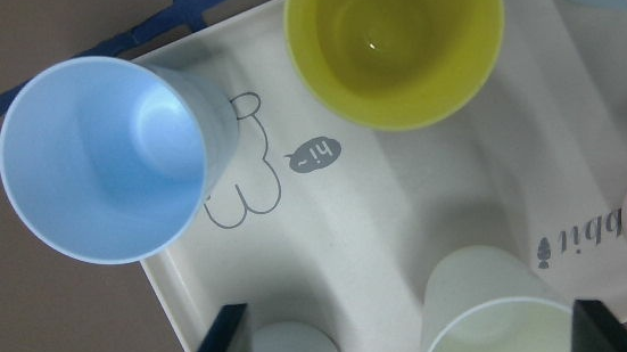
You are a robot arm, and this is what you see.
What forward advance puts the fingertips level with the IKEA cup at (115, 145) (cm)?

7.9

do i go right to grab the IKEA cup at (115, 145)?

no

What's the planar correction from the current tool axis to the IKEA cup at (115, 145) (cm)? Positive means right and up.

(-12.5, 4.0)

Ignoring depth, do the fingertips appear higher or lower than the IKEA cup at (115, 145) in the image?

lower

